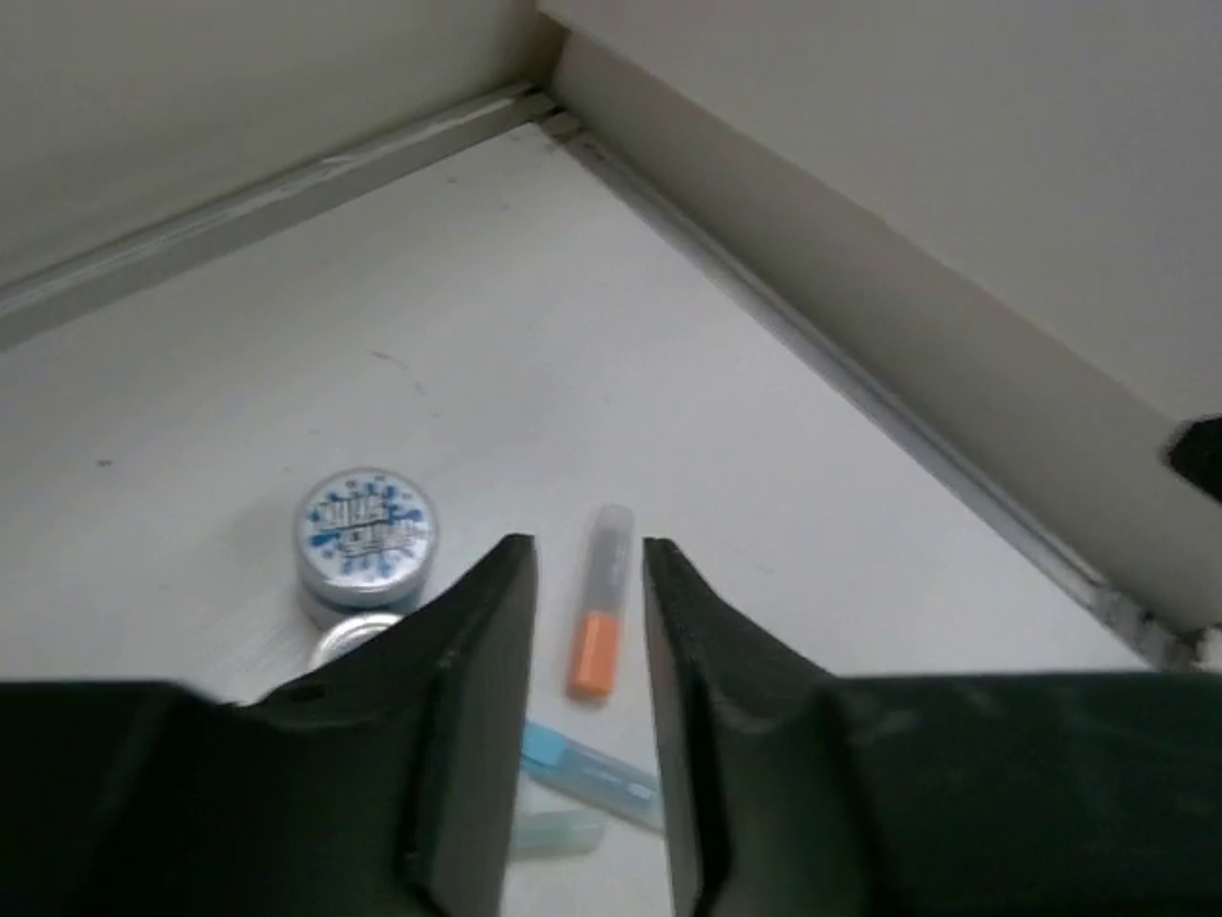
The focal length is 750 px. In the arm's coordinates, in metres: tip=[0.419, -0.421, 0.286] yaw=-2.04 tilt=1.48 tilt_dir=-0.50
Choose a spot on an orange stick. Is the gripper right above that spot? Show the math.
Orange stick: pixel (596, 646)
Spot straight below the gripper: (435, 790)
Offset right in the image ≈ 0.076 m
Offset up in the image ≈ 0.076 m
Image right, in the arm's axes = (cos(yaw), sin(yaw)) = (cos(-2.04), sin(-2.04)) = (-0.452, -0.892)
Image up, in the arm's axes = (-sin(yaw), cos(yaw)) = (0.892, -0.452)
Move = offset right · image right + offset up · image up = 0.076 · (-0.452, -0.892) + 0.076 · (0.892, -0.452) = (0.033, -0.102) m
Target = tip + move = (0.419, -0.421) + (0.033, -0.102) = (0.452, -0.523) m
Length of the move = √(0.033² + (-0.102)²) = 0.107 m
Lined up (within 0.02 m)? 0.107 ≥ 0.02, so no
